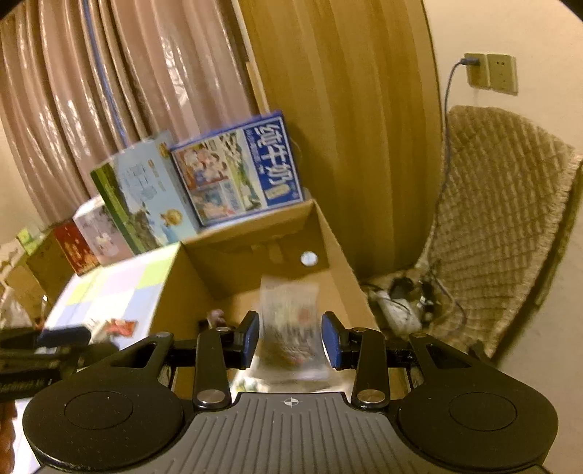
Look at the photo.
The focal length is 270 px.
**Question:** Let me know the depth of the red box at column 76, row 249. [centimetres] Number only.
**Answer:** 63.9

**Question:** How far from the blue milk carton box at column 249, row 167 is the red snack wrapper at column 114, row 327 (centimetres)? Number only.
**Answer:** 45.7

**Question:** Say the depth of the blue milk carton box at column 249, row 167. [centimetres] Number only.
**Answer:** 61.1

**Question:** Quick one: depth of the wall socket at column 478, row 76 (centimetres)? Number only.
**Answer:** 43.3

